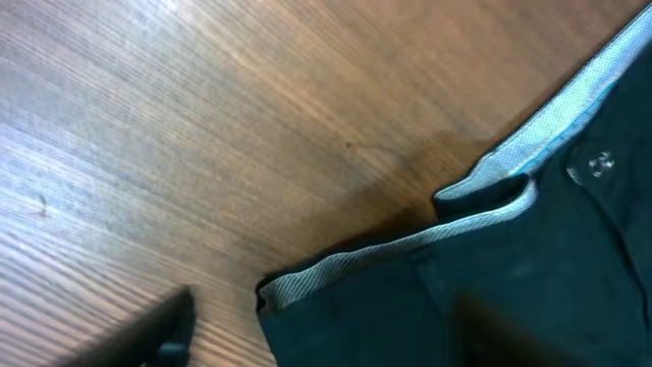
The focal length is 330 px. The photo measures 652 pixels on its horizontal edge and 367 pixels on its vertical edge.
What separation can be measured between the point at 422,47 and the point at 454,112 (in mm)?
39

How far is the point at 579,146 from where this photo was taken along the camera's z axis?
192 millimetres

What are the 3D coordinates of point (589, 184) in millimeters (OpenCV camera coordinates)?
(160, 0, 199)

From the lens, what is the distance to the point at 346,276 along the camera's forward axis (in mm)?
176

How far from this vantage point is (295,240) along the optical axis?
183 millimetres

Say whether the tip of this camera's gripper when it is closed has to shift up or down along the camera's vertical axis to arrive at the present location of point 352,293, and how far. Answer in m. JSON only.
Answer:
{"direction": "down", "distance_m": 0.024}

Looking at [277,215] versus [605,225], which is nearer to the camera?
[277,215]

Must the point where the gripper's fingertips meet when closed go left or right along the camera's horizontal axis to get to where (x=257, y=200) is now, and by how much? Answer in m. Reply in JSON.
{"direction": "left", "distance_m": 0.035}

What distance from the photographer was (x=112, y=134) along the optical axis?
15.1cm

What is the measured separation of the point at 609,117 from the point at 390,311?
0.17 m

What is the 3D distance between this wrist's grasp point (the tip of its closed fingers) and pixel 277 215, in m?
0.09

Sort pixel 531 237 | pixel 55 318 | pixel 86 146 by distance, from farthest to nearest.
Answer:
pixel 531 237
pixel 55 318
pixel 86 146

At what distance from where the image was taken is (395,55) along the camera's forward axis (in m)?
0.17

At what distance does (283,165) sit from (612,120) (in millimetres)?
193

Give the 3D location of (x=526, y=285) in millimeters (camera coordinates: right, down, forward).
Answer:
(126, 64, 207)

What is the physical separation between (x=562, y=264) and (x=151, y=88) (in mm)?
259

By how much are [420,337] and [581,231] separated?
0.13m

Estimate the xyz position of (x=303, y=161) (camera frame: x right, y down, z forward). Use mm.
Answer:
(-12, -12, 171)

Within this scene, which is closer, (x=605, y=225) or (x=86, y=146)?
(x=86, y=146)

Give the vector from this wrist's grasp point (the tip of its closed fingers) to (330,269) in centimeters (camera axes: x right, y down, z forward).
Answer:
(0.3, 1.3, 8.5)

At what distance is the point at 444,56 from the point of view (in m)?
0.17

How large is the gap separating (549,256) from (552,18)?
139 millimetres

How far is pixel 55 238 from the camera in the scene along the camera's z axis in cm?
15.9

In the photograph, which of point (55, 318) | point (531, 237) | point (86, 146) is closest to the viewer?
point (86, 146)

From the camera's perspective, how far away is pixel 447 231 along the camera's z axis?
17.4cm

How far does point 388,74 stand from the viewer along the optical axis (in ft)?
0.55
